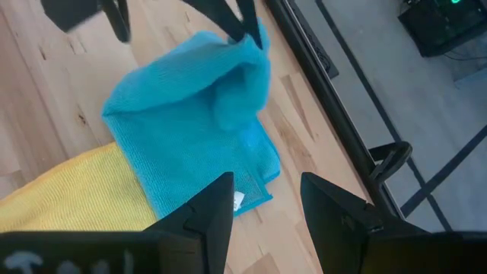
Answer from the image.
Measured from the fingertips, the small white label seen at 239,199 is 170 mm away.
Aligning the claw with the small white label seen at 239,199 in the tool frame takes 18 mm left and 103 mm down.
